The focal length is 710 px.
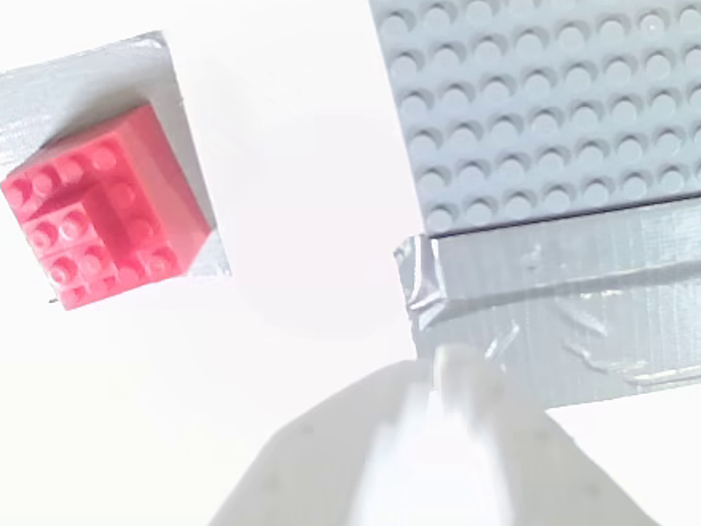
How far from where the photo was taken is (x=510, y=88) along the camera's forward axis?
0.149m

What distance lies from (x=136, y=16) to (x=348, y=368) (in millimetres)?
105

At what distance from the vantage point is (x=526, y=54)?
5.67 inches

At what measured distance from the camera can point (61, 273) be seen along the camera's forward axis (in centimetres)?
15.5

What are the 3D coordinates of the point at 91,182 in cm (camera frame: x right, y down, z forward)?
(-5.8, -1.7, 15.0)

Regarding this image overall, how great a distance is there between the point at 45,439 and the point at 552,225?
175 millimetres

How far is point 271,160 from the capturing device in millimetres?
165

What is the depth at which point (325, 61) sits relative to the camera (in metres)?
0.153

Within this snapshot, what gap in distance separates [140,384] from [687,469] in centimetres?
16.5

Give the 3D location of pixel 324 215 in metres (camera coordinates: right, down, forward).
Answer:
(-0.006, -0.011, 0.169)

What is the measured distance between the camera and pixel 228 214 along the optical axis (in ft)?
0.565

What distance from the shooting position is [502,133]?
0.153m

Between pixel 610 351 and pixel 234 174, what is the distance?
106mm

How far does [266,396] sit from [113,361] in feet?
0.153

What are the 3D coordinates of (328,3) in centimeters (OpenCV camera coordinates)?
(-0.5, -5.7, 14.7)

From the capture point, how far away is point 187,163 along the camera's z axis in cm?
16.7

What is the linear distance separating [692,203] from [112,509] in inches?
8.19

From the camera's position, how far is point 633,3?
0.137 metres
